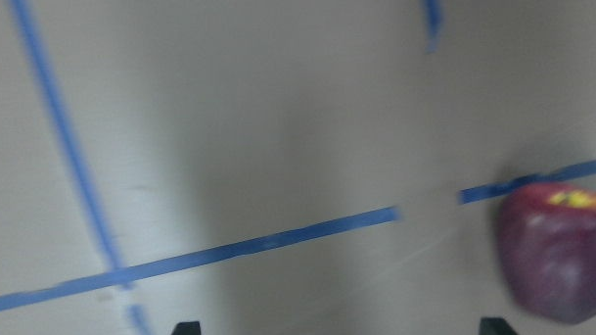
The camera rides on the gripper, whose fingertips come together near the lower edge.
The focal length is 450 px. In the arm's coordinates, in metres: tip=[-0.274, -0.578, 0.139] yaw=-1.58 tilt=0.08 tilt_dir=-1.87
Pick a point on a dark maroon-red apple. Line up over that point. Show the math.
Dark maroon-red apple: at (552, 225)
Going straight down, the gripper lands at: (305, 221)
Gap right in the image ≈ 0.149 m
Gap up in the image ≈ 0.001 m
Image right, in the arm's axes = (cos(yaw), sin(yaw)) = (cos(-1.58), sin(-1.58)) = (-0.009, -1.000)
Image up, in the arm's axes = (-sin(yaw), cos(yaw)) = (1.000, -0.009)
Move = gap right * image right + gap up * image up = 0.149 * (-0.009, -1.000) + 0.001 * (1.000, -0.009) = (0.000, -0.149) m
Target = tip + move = (-0.274, -0.578) + (0.000, -0.149) = (-0.274, -0.727) m
Length of the move = sqrt(0.000^2 + (-0.149)^2) = 0.149 m
Lined up already (within 0.02 m)? 0.149 >= 0.02, so no
